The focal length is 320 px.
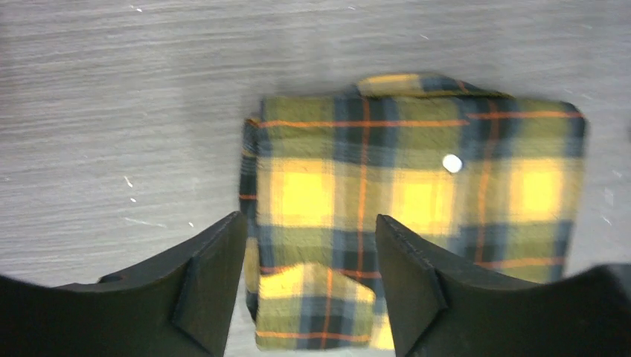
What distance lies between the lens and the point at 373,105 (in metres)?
0.241

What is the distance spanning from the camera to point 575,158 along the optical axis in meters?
0.272

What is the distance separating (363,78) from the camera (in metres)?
0.284

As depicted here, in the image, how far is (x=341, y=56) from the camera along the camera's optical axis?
0.278 meters

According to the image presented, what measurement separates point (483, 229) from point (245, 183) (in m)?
0.213

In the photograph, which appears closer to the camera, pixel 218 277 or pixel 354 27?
pixel 218 277

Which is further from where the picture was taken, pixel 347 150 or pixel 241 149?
pixel 241 149

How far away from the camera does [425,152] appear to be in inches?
9.78

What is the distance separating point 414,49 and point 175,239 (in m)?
0.279

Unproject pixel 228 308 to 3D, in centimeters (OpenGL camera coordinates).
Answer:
(-3.2, -4.8, -12.0)

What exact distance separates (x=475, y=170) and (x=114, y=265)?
337 millimetres

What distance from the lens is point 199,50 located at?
10.53 inches

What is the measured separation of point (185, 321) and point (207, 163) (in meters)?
0.224

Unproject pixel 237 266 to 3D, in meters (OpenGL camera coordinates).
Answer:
(-0.032, -0.035, -0.132)

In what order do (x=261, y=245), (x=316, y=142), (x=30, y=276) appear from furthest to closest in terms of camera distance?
(x=30, y=276) → (x=261, y=245) → (x=316, y=142)

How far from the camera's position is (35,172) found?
0.914 ft

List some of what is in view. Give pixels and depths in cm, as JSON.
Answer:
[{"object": "plaid shirt", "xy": [417, 171], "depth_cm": 25.3}]

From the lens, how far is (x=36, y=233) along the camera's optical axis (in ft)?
0.954
